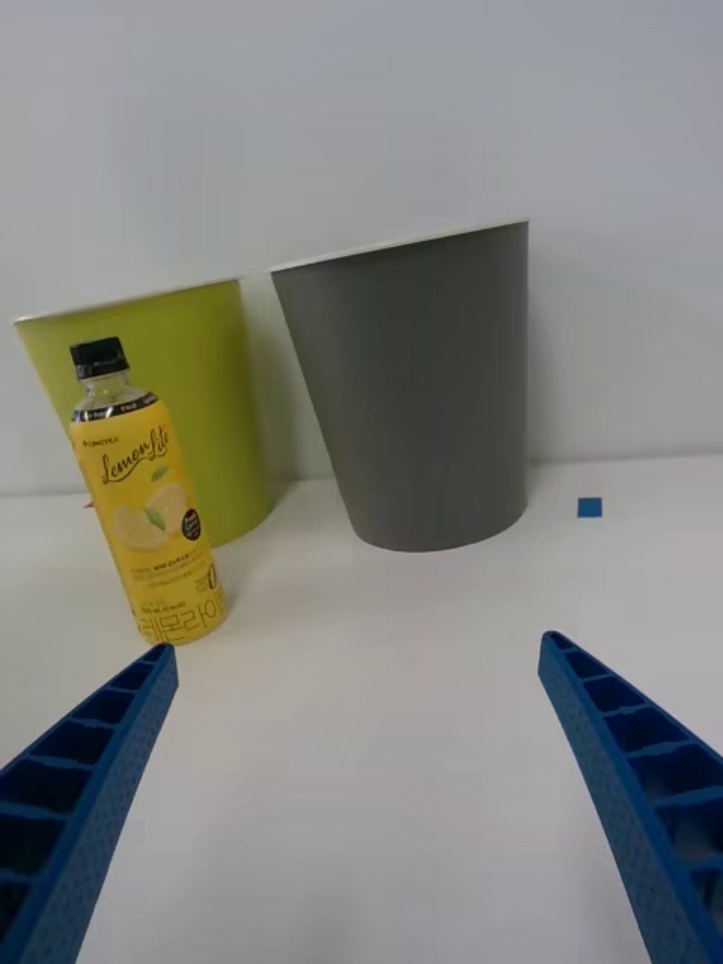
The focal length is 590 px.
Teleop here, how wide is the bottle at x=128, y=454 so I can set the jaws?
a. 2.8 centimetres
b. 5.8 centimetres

b. 5.8 centimetres

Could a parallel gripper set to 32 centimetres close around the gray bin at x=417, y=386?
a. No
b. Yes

b. Yes

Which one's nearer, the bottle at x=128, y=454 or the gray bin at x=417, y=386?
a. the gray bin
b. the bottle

b. the bottle

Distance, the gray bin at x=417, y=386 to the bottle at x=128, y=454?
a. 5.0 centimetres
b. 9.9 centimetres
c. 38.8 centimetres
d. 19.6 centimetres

d. 19.6 centimetres

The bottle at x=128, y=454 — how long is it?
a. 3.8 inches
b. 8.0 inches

b. 8.0 inches

